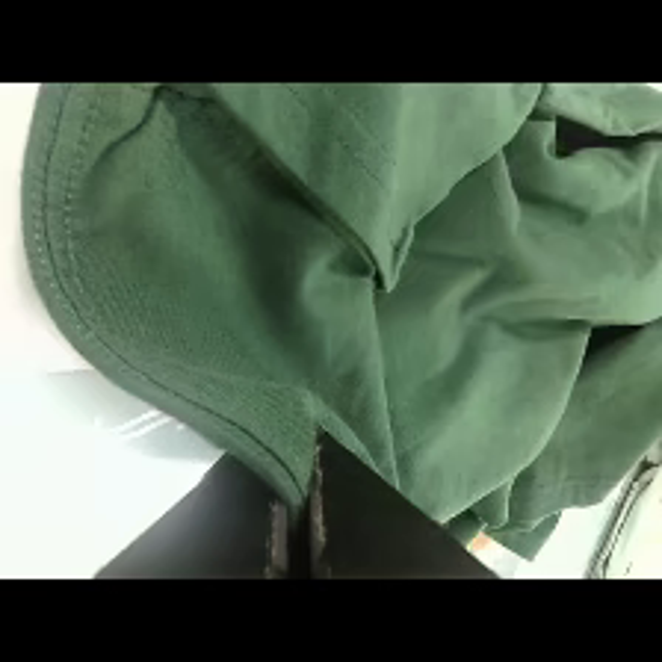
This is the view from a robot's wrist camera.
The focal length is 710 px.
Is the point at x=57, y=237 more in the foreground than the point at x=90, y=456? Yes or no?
Yes
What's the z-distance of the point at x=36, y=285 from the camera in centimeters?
It's 16.3 cm away.
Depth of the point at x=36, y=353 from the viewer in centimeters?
Roughly 17.5 cm from the viewpoint.
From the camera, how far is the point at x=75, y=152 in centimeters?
15.5 cm from the camera.
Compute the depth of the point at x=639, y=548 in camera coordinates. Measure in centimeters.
Roughly 73.7 cm.
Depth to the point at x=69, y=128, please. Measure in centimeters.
Estimated at 15.3 cm.
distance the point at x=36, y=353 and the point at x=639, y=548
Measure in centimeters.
It comes to 72.8 cm.
